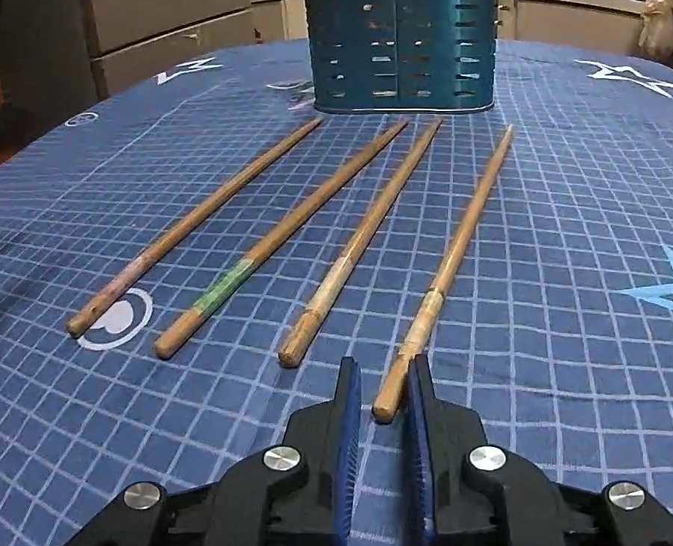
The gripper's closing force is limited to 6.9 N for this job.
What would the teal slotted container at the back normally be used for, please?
Holding and draining utensils

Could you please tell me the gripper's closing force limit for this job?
The closing force limit is 6.9 N.

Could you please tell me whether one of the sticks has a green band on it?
Yes, one of the sticks has a green band.

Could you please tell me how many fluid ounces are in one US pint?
16 US fluid ounces

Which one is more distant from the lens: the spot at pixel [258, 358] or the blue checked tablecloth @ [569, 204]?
The blue checked tablecloth @ [569, 204]

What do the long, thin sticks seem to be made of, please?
They seem to be made of wood or bamboo.

